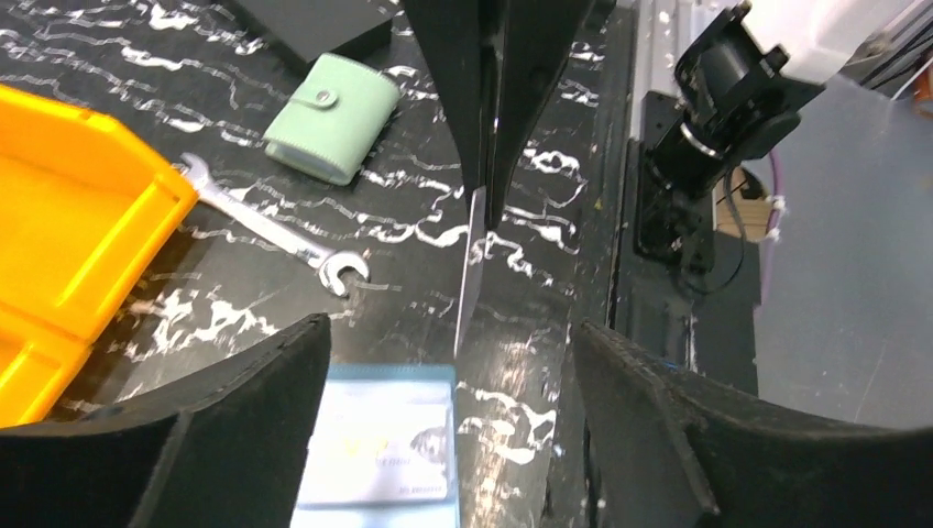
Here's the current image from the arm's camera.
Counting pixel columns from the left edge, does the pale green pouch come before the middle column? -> Yes
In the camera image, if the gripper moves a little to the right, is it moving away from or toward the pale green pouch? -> Away from
